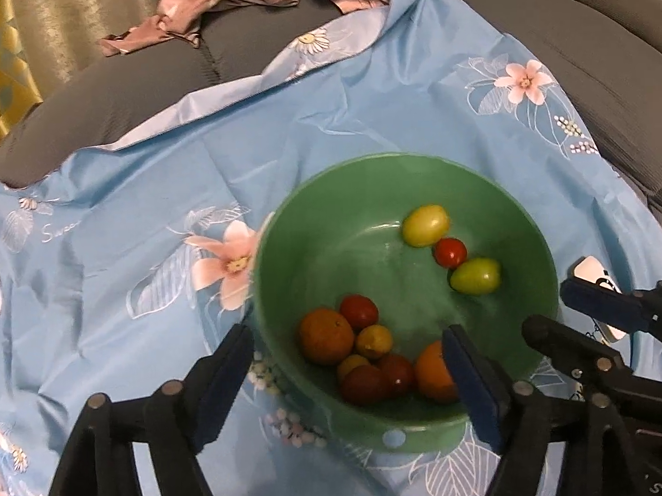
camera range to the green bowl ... 205mm.
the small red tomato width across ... 29mm.
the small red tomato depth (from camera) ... 241mm.
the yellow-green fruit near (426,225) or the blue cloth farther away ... The blue cloth.
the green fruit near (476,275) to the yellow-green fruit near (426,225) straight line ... 60mm.
